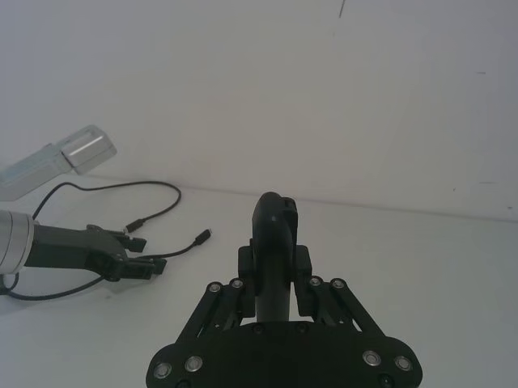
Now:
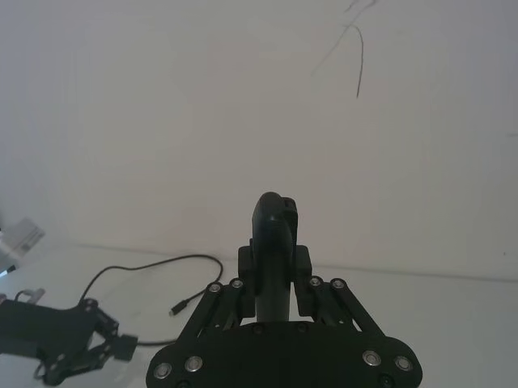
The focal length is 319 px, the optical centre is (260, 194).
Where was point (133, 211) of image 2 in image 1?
[85, 128]
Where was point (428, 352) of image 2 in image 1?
[382, 274]
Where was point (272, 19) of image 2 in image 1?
out of view
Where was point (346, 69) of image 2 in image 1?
out of view
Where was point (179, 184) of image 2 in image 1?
[139, 100]
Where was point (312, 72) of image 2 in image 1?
out of view
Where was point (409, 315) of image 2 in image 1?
[366, 244]
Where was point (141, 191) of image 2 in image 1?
[94, 105]
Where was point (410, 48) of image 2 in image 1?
out of view
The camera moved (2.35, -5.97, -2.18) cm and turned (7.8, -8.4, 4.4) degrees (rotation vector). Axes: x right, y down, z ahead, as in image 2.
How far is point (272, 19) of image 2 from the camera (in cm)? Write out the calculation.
In image 1: out of view, so can't triangulate
Estimated depth ≈ 49.9 cm
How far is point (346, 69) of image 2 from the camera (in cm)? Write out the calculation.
In image 1: out of view, so can't triangulate
Estimated depth ≈ 50.3 cm
